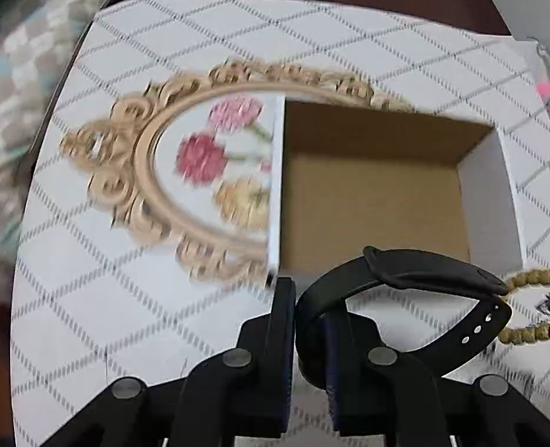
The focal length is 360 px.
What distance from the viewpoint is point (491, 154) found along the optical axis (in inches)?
9.91

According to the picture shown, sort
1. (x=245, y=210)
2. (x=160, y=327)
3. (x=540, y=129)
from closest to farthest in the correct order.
(x=160, y=327) → (x=245, y=210) → (x=540, y=129)

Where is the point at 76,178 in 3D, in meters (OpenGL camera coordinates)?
(-0.175, 0.035, -0.279)

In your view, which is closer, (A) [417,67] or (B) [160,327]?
(B) [160,327]

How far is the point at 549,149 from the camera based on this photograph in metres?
0.33

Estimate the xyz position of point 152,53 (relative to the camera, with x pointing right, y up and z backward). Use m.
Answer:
(-0.130, 0.171, -0.325)

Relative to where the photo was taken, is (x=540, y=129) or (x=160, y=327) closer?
(x=160, y=327)

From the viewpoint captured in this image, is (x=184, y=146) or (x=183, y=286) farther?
(x=184, y=146)

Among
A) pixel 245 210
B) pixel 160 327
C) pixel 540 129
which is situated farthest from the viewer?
pixel 540 129

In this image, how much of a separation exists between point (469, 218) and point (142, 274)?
0.27 meters

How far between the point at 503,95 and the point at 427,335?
11.75 inches

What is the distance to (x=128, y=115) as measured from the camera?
302mm

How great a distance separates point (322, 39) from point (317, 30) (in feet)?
0.04

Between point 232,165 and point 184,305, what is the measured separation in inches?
4.72

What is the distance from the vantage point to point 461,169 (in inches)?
11.74

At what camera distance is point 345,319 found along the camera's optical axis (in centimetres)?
10.3

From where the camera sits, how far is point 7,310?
335 mm

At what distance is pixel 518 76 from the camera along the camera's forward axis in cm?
36.2

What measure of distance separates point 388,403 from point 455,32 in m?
0.46

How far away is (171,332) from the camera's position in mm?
251

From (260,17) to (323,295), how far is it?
13.55 inches

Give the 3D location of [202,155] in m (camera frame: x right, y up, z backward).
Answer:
(-0.061, 0.056, -0.294)

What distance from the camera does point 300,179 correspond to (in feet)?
0.96
